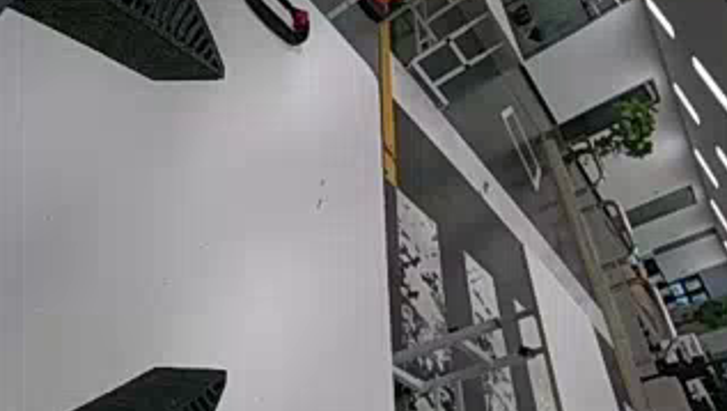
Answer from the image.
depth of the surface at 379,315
2.1 feet

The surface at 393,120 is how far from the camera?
10.0 feet

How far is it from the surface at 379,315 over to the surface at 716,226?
31.0 feet

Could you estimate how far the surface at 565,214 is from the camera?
22.7 feet

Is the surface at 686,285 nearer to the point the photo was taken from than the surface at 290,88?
no

